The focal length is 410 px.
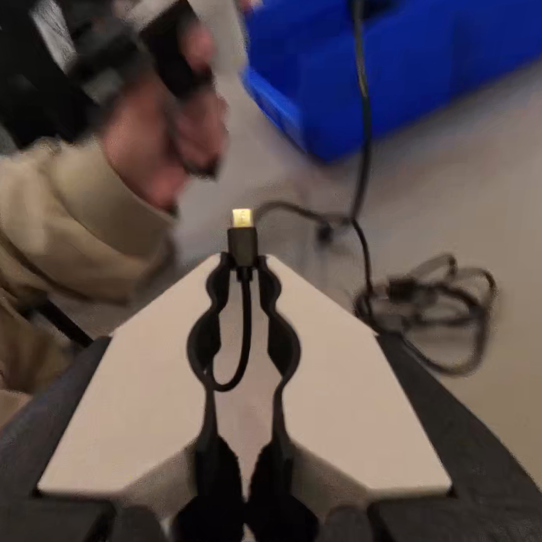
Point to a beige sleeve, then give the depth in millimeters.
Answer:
[60,224], 311 millimeters

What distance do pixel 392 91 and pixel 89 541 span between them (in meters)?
0.401

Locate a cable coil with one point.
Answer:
[430, 308]

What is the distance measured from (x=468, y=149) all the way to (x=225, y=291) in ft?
1.029

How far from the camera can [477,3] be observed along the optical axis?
0.354 meters

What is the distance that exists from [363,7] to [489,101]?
0.186 metres

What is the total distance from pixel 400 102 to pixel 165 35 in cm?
22.7

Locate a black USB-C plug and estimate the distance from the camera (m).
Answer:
(242, 239), 0.144 m

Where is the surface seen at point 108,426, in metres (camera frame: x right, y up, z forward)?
(-0.030, -0.028, 0.070)

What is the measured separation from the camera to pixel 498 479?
0.213ft

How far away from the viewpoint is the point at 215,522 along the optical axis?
20.5 centimetres

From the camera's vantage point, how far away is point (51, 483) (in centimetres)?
6.0

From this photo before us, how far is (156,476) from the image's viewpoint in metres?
0.063

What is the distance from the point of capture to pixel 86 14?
64.97 inches

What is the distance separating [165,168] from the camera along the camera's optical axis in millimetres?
316

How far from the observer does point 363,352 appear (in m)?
0.091

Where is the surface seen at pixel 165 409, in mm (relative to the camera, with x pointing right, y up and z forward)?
(-20, -26, 74)
